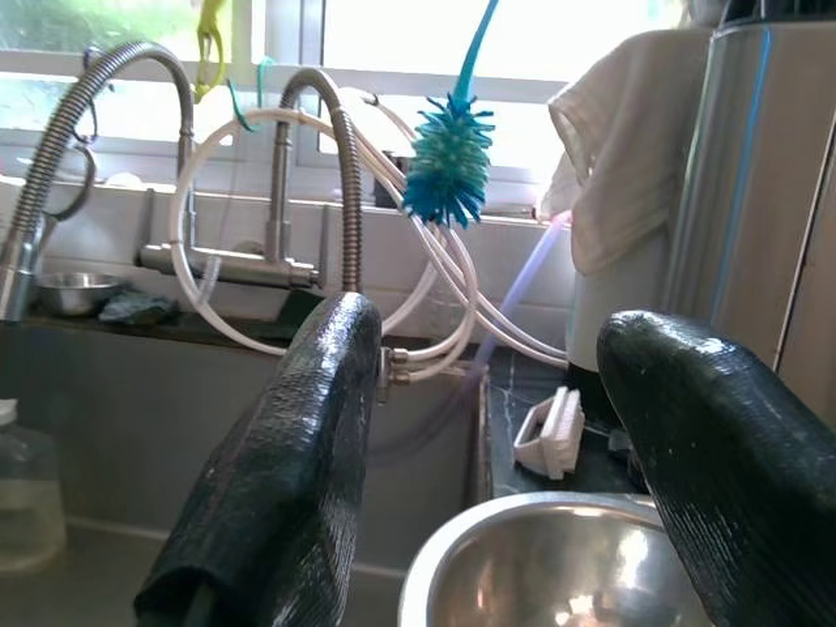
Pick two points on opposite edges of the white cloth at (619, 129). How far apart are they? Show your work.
Real size: about 15.3 cm
Opposite edges: (593, 272), (636, 37)
Size in the image = sqrt((636 - 593)^2 + (272 - 37)^2) = 239 px
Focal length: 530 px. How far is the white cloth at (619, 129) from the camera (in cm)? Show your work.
Distance = focal length * real size / size in the image = 530 * 15.3 / 239 = 33.9 cm
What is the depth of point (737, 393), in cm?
6.5
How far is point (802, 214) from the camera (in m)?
0.239
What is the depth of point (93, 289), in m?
0.511
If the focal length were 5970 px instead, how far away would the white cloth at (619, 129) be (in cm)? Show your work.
Distance = focal length * real size / size in the image = 5970 * 15.3 / 239 = 382.2 cm
